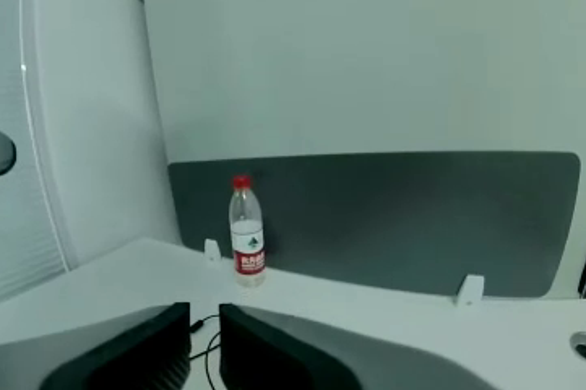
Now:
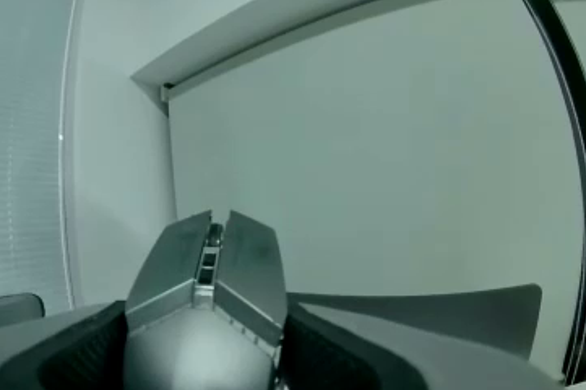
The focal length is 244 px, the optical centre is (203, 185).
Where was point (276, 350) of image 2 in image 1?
on the gripper
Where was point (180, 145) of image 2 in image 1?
[159, 30]
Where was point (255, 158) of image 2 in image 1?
[242, 26]
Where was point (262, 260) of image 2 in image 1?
moved
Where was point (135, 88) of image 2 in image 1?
out of view
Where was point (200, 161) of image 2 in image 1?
[181, 42]
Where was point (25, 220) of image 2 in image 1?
out of view
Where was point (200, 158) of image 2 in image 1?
[181, 39]
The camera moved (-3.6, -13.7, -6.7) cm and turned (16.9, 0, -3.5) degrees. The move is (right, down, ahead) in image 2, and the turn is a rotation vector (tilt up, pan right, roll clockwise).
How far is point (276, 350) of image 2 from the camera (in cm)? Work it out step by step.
Match in image 1: it moves with the camera, so can't triangulate
Depth by eye ≈ 8.3 cm
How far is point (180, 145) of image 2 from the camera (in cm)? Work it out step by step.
Match in image 1: (159, 30)
Lens distortion: too large to triangulate
Depth by eye ≈ 91.5 cm
